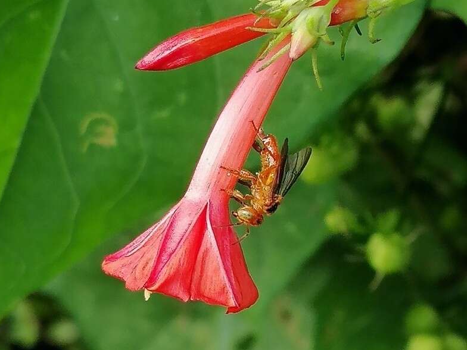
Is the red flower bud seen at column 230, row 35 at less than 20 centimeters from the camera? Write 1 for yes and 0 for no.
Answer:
1
